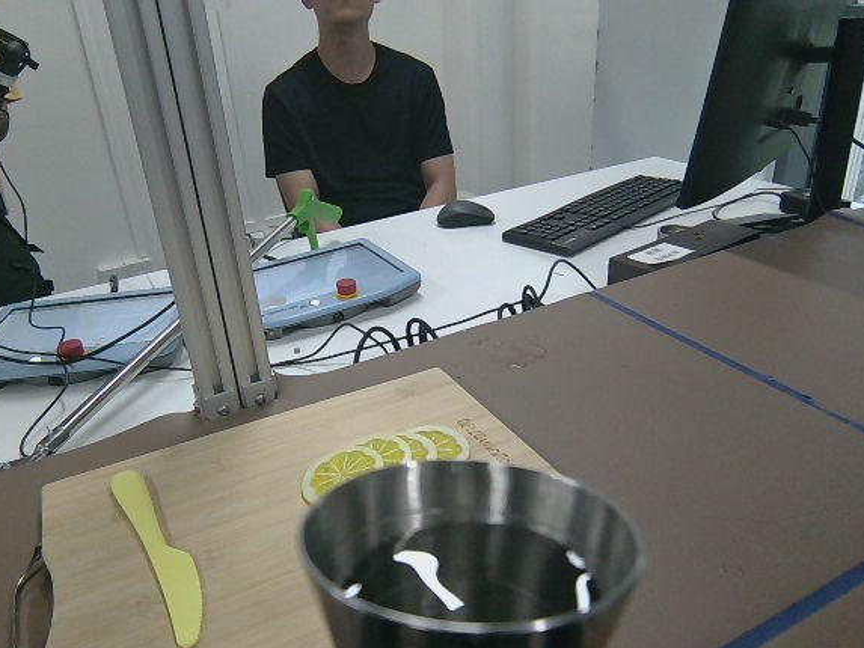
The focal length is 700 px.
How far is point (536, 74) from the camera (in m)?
2.381
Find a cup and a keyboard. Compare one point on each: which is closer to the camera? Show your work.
Cup: at (474, 580), depth ≈ 12.5 cm
Keyboard: at (611, 210), depth ≈ 126.7 cm
Depths: 12.5 < 126.7
Answer: cup
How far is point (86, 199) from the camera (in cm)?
225.0
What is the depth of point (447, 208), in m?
1.330
